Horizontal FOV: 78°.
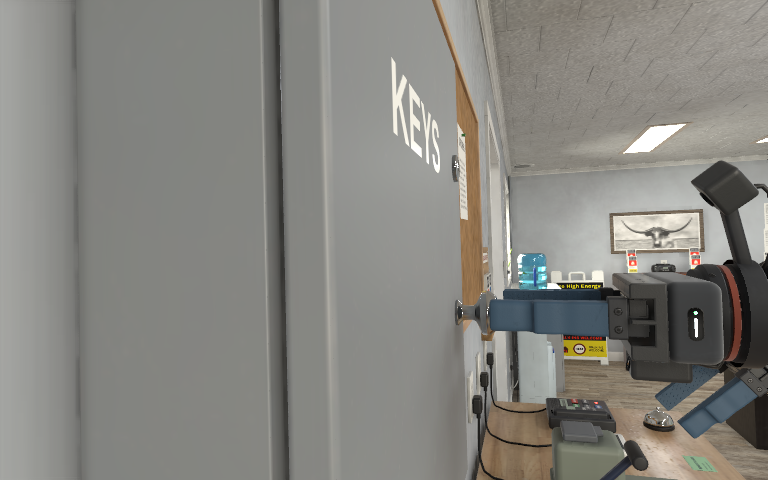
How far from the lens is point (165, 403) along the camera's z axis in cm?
14.6

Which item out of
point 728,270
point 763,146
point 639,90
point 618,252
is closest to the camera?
point 728,270

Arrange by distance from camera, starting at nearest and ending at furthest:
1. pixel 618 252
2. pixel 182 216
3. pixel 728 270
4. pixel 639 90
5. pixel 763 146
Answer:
pixel 182 216, pixel 728 270, pixel 639 90, pixel 763 146, pixel 618 252

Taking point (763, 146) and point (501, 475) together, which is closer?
point (501, 475)

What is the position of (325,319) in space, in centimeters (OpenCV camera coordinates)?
(-1.6, 2.2, 13.3)

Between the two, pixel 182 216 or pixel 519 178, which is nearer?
pixel 182 216

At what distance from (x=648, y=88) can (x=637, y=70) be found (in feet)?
1.358

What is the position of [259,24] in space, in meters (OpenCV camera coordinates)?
(-0.036, -0.063, 0.139)

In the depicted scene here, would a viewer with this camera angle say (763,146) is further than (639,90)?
Yes

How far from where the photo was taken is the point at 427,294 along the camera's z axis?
0.864 ft

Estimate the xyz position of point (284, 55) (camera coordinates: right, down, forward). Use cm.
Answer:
(-2.9, -5.3, 13.8)

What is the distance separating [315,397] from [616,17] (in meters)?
2.507

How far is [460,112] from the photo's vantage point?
3.692 feet

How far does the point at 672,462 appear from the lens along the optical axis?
4.032 ft

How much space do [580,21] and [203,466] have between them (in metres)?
2.484

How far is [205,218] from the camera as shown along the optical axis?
14.3 centimetres

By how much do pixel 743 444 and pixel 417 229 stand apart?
4.403 m

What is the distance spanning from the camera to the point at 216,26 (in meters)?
0.143

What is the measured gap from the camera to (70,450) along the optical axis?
15.2cm

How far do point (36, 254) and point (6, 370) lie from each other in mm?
34

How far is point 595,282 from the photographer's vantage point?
19.643ft

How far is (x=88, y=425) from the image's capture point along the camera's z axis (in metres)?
0.154

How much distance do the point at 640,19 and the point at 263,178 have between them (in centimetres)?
256.1
